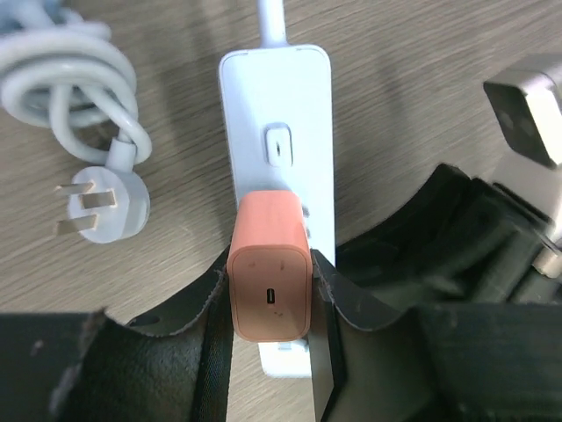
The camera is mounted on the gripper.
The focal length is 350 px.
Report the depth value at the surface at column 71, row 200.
6.1 in

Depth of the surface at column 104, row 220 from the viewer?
6.0 in

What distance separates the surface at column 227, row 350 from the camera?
4.5 in

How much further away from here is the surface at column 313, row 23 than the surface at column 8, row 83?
3.3 in

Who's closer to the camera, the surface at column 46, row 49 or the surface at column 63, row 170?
the surface at column 46, row 49

